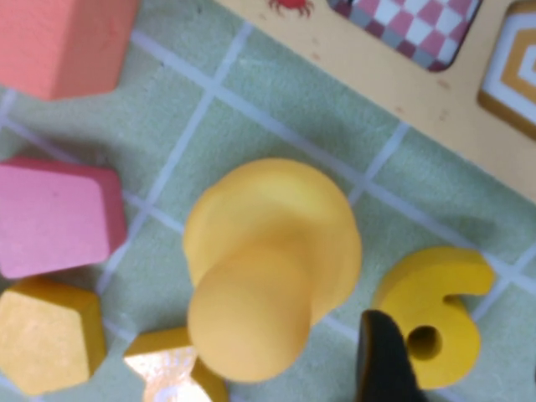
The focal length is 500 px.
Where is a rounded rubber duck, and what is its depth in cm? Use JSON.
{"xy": [268, 260], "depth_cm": 12.0}
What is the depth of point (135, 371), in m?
0.152
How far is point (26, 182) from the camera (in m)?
0.139
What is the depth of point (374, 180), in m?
0.141
